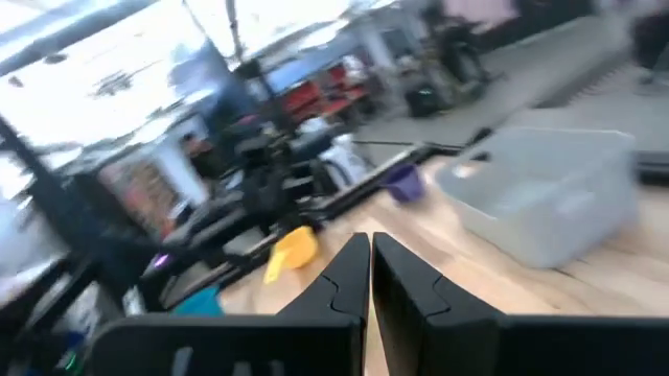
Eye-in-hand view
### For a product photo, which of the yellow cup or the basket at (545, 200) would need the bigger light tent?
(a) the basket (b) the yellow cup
(a) the basket

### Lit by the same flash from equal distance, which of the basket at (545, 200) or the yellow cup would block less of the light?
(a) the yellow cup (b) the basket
(a) the yellow cup

